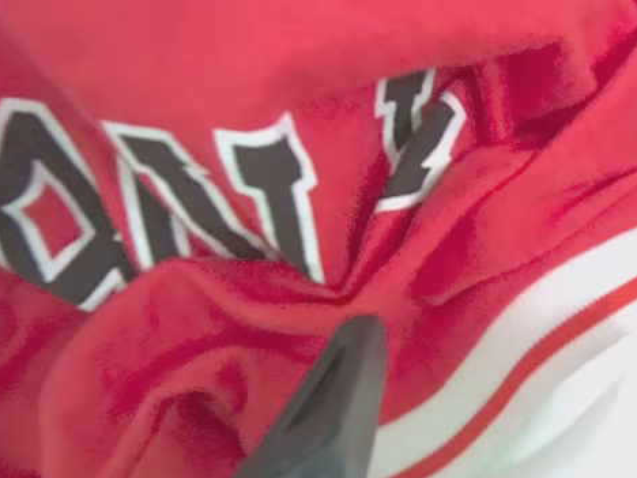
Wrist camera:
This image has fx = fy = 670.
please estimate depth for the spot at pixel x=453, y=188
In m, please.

Approximately 0.108 m.

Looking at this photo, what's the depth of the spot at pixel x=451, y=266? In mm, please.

Its depth is about 111 mm.

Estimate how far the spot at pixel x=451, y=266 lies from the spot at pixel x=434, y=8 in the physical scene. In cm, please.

Around 4.1 cm.

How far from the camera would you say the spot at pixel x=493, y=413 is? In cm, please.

The spot at pixel x=493, y=413 sits about 11.3 cm away.

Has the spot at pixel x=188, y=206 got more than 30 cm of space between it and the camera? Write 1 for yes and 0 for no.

0

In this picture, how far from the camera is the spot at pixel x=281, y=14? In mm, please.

93 mm.

